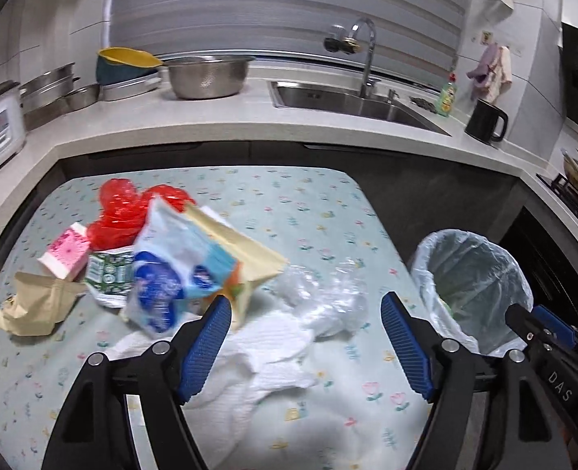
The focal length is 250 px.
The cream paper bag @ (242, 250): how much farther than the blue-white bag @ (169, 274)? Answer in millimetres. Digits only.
45
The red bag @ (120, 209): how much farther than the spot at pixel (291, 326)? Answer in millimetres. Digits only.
59
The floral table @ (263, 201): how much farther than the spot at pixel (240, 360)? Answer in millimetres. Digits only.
224
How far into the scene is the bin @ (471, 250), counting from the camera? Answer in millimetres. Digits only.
376
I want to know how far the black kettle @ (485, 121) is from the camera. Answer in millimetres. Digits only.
679
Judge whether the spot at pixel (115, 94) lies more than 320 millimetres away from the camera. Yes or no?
yes
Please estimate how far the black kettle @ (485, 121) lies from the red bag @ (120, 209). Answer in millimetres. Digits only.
1129
